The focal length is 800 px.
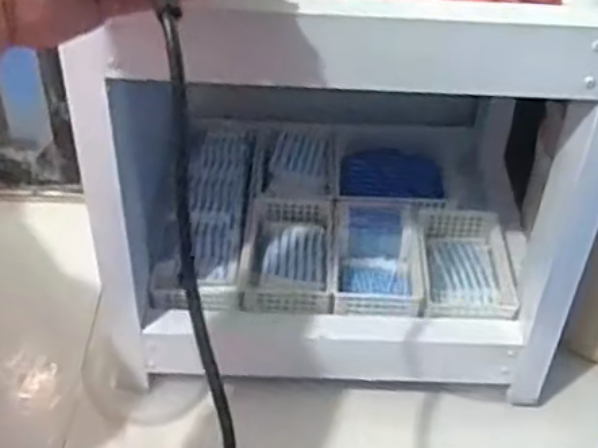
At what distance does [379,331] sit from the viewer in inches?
24.74

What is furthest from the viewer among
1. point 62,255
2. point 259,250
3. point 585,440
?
point 62,255

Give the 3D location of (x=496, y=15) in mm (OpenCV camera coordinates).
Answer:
(116, -122, 461)

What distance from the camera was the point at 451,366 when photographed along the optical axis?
659 millimetres

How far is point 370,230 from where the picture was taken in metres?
0.721

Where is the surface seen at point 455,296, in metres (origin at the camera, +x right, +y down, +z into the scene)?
(0.135, 0.062, 0.688)

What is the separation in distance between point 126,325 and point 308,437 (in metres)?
0.179

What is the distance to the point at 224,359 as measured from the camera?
656mm

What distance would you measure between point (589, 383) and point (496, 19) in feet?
1.263

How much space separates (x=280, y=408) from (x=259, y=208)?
0.597 ft

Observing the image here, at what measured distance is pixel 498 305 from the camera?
0.674m

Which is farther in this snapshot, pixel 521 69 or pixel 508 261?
pixel 508 261

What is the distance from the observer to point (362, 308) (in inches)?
26.75

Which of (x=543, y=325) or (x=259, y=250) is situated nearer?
(x=543, y=325)

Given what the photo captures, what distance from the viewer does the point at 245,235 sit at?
70.5cm

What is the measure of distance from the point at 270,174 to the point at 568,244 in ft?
1.025

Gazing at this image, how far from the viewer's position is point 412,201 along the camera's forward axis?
74.2cm

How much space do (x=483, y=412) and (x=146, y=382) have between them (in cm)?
28.8

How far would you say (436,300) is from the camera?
0.689m

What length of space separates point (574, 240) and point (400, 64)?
0.190 meters

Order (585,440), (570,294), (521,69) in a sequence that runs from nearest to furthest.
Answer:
1. (521,69)
2. (570,294)
3. (585,440)

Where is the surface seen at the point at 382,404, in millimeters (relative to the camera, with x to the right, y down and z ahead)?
(73, 156, 698)

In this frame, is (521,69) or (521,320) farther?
(521,320)
